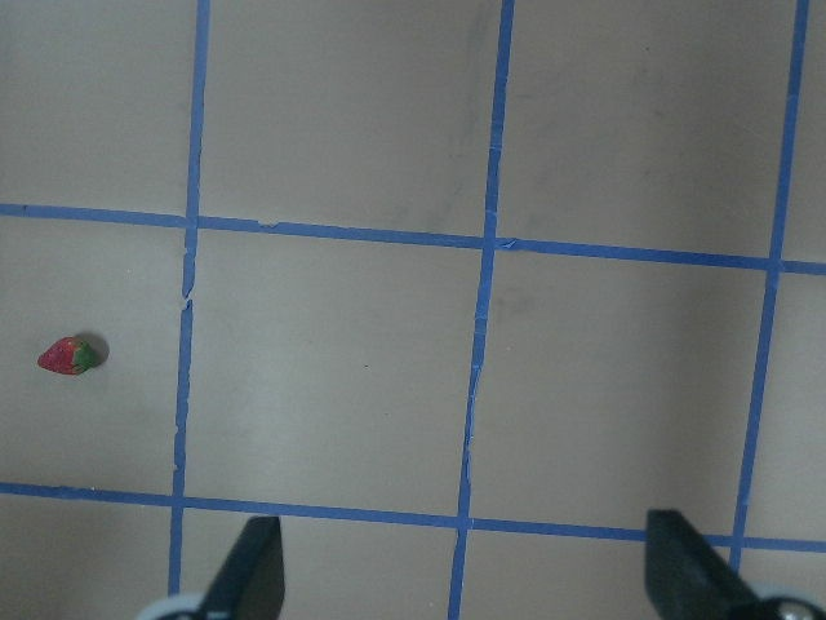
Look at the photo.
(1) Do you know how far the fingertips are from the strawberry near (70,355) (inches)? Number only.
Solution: 16.5
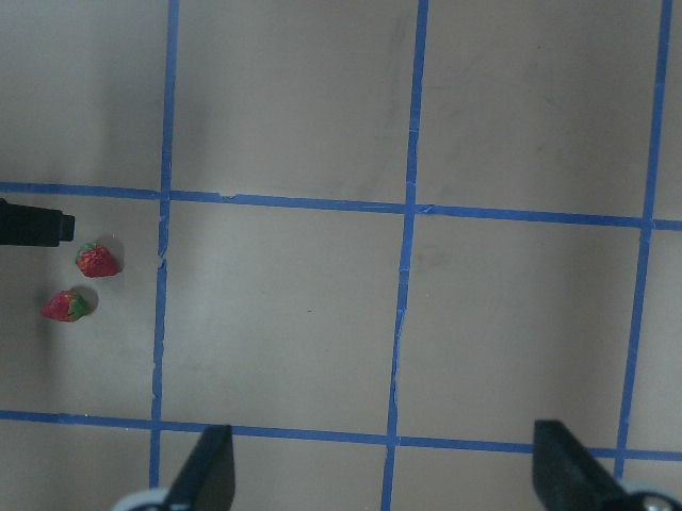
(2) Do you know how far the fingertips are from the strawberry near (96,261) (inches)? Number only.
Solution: 15.8
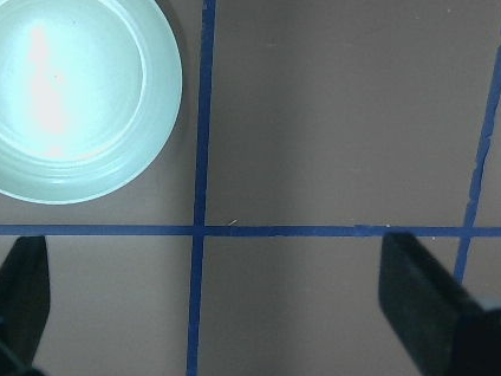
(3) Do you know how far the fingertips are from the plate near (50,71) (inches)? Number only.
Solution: 11.7
